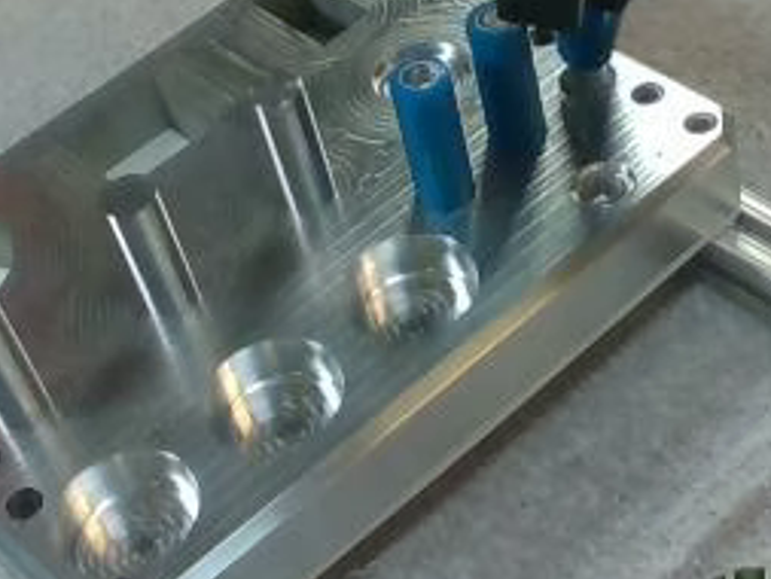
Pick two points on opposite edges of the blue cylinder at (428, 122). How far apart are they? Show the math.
True size: about 4.7 cm
Opposite edges: (416, 58), (447, 214)
Size in the image = sqrt((447 - 416)^2 + (214 - 58)^2) = 159 px
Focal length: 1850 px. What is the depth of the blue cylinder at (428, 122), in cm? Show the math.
Distance = focal length * true size / size in the image = 1850 * 4.7 / 159 = 54.7 cm
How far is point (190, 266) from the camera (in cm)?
53.3
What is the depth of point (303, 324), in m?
0.52
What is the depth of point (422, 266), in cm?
52.5
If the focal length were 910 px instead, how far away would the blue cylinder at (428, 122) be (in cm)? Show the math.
Distance = focal length * true size / size in the image = 910 * 4.7 / 159 = 26.9 cm
